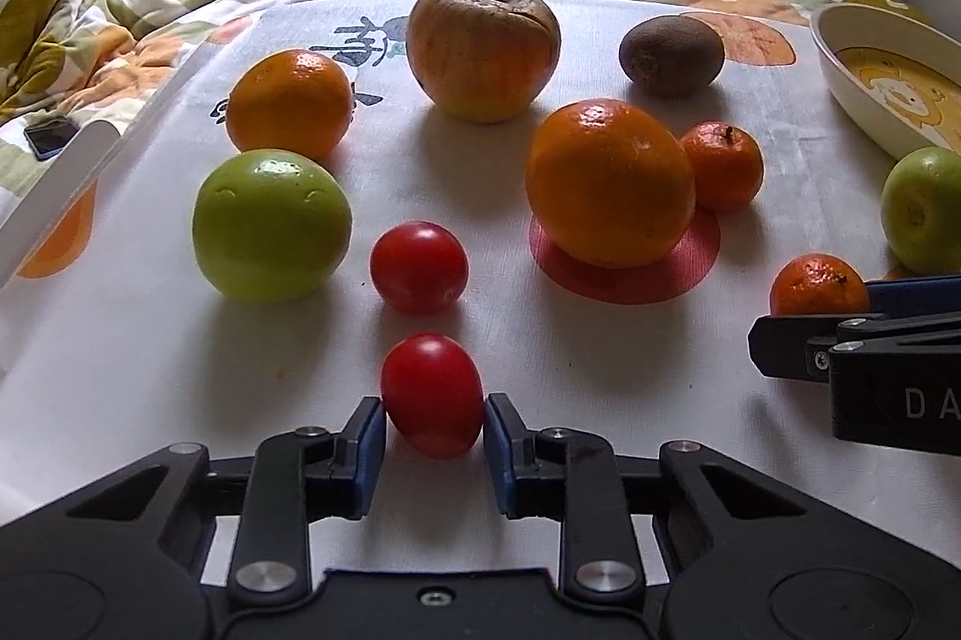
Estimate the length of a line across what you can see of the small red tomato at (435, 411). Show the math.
True size ~ 3.5 cm
Edges: (419, 335), (446, 459)
Size in pixels = sqrt((446 - 419)**2 + (459 - 335)**2) = 127 px
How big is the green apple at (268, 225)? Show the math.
True size ~ 5.5 cm
Edges: (192, 225), (350, 225)
Size in pixels = 350 - 192 = 158 px
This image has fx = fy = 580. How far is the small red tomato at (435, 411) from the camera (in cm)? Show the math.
Distance = focal length * true size / size in pixels = 580 * 3.5 / 127 = 16.0 cm
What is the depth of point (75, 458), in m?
0.171
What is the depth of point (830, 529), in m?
0.061
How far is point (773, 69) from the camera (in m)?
0.292
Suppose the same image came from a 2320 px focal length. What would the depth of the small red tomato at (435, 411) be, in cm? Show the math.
Distance = focal length * true size / size in pixels = 2320 * 3.5 / 127 = 63.9 cm
